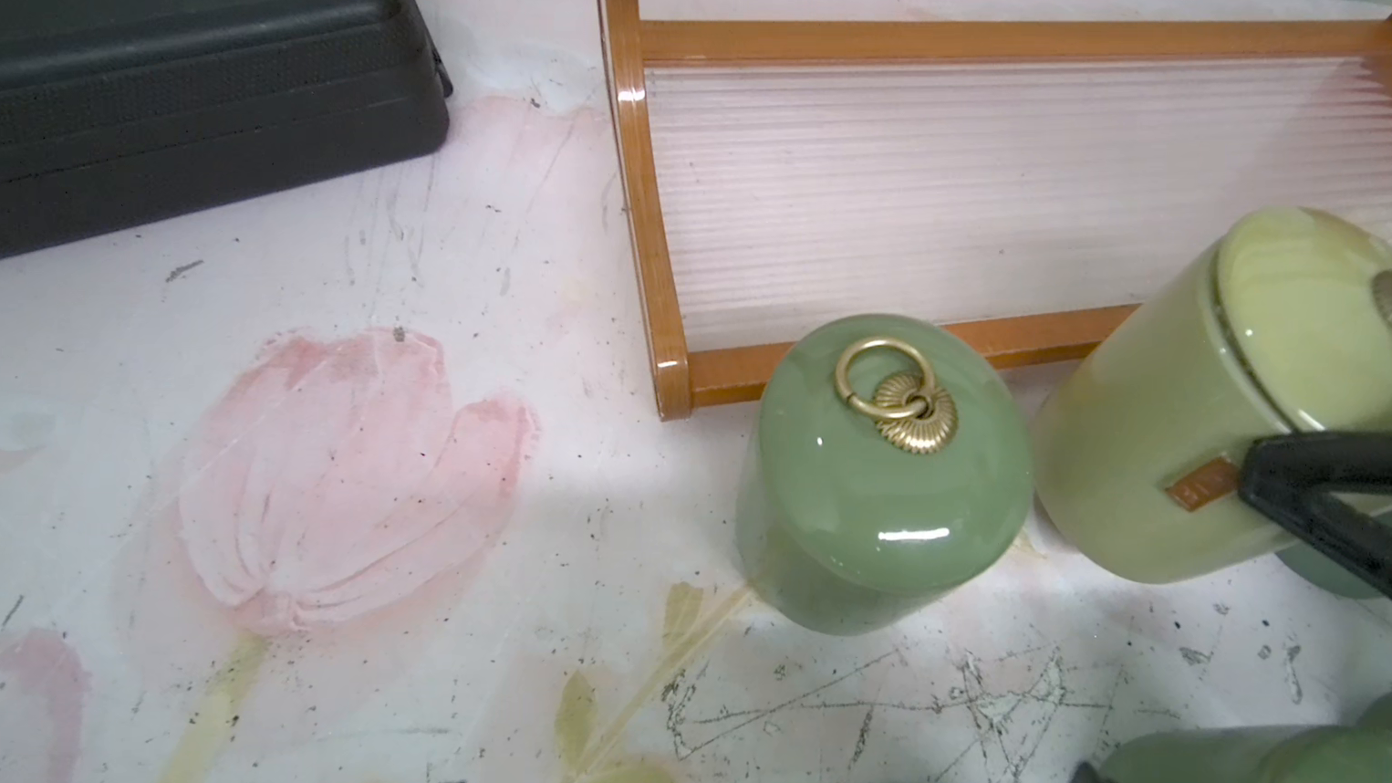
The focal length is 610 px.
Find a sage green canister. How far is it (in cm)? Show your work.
Pixel: (888, 469)
Opposite edges: (749, 452), (1030, 507)
Apparent size = √((1030 - 749)² + (507 - 452)²) = 286 px
Real size ≈ 7.3 cm
Depth = focal length × real size / apparent size = 610 × 7.3 / 286 = 15.6 cm
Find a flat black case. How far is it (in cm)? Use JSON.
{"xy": [150, 99], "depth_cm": 20.1}
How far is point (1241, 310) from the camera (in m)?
0.15
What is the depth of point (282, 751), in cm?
18.1
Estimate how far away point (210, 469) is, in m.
0.21
